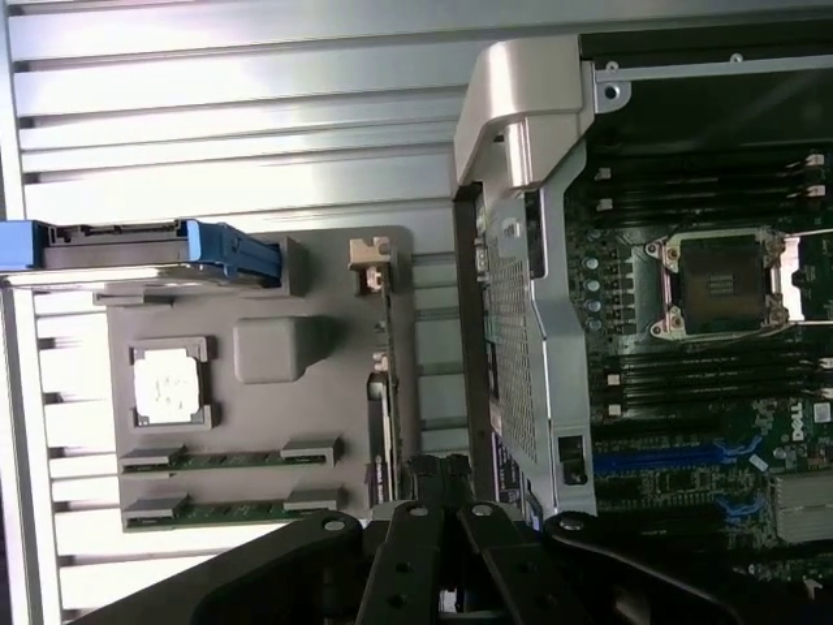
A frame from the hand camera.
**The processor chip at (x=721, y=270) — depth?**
The depth is 35.1 centimetres.

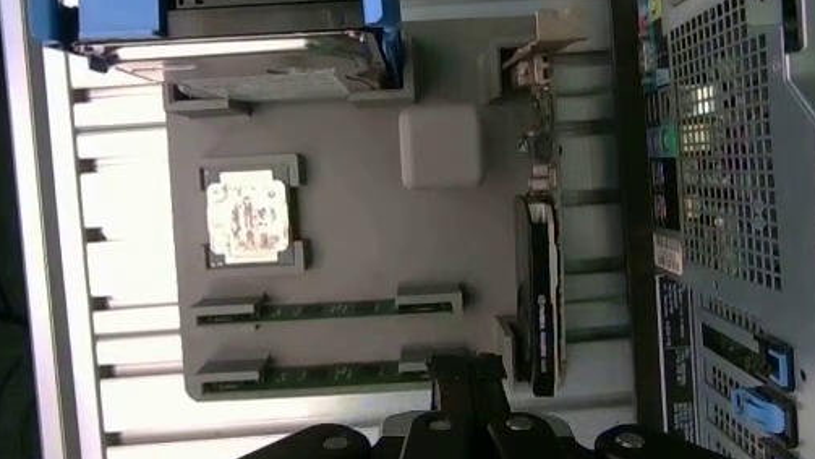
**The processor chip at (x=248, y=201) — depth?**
The depth is 34.4 centimetres.

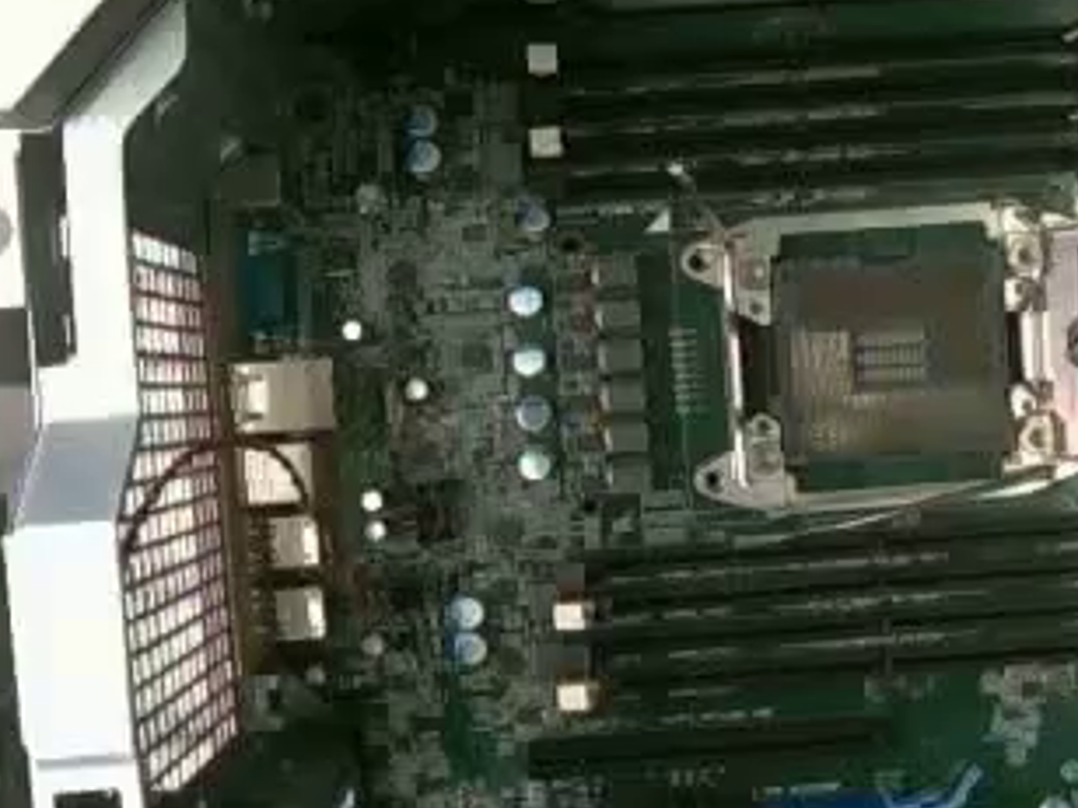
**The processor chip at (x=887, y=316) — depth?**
The depth is 35.1 centimetres.

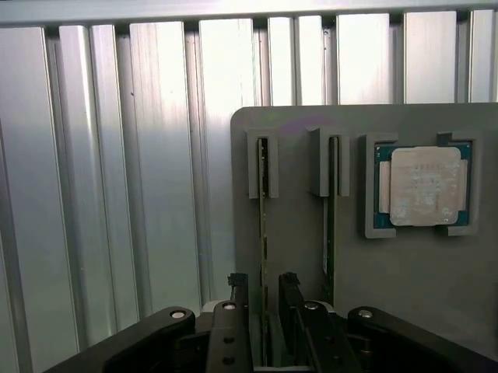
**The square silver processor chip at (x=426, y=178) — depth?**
The depth is 16.5 centimetres.

